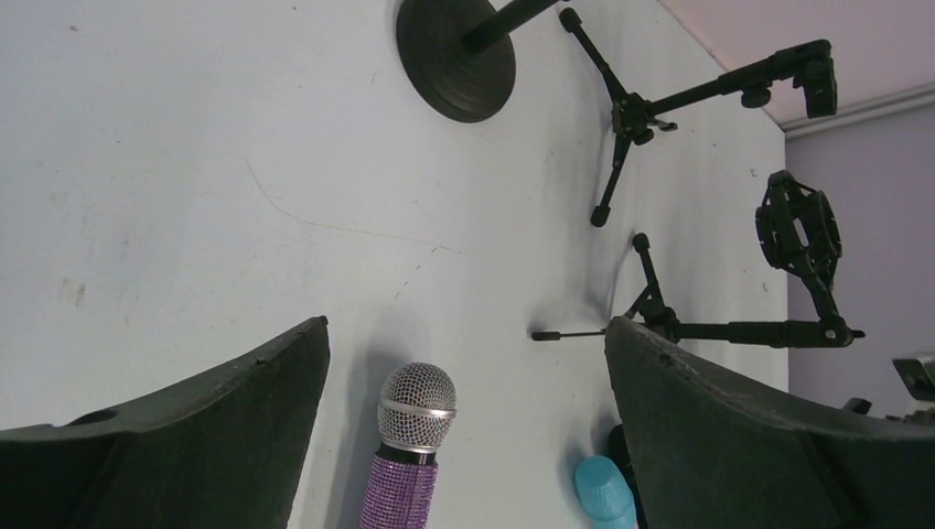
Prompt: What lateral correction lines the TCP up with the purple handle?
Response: left: 39 mm

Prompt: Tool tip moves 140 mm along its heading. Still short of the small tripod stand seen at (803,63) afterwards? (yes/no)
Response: yes

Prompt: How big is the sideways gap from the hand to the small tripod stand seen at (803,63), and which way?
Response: right: 261 mm

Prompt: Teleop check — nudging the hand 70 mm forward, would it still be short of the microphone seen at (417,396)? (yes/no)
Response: no

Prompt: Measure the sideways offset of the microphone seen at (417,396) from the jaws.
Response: left: 30 mm

